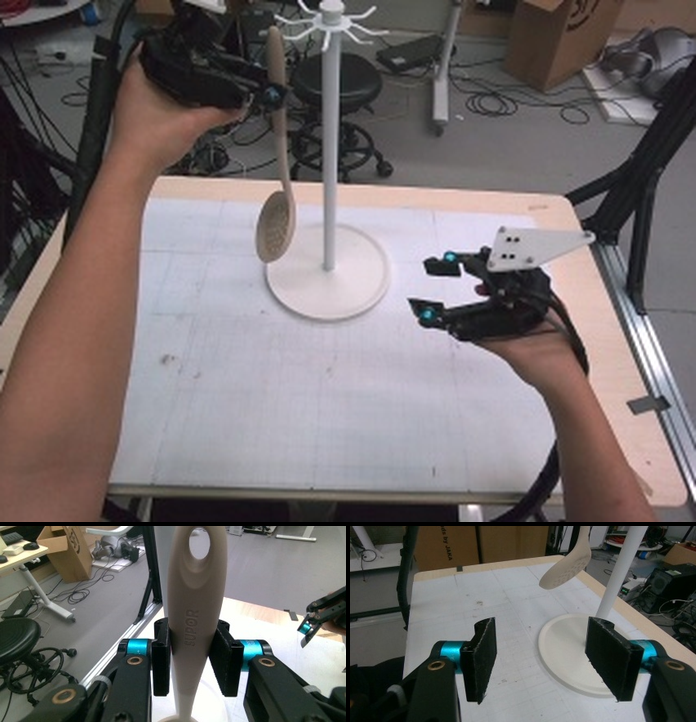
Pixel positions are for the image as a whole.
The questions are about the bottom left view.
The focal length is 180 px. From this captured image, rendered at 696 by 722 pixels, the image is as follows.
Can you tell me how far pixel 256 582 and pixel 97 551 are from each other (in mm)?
1993

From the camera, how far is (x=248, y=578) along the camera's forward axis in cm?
190.9

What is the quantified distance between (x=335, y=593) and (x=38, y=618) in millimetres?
2040

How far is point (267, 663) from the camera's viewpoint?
0.228 ft

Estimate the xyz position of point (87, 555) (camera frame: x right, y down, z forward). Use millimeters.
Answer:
(-1059, -845, 2183)

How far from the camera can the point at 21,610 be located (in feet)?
5.550

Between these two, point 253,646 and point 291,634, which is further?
point 291,634

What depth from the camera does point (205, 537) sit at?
284.7cm

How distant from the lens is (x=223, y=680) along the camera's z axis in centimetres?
8.1

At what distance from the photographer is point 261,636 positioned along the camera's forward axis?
1.814 feet

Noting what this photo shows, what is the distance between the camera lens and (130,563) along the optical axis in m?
2.283

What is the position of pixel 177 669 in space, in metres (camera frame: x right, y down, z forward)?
(0.003, 0.028, 0.109)

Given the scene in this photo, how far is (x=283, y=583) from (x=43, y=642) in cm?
230.4

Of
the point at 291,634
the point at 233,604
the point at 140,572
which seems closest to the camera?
the point at 291,634

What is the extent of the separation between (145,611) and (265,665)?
155.7 centimetres

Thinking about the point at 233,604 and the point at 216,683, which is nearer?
the point at 216,683

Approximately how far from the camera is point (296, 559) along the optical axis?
2153mm

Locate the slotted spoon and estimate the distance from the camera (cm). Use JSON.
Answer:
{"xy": [197, 604], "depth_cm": 7.9}
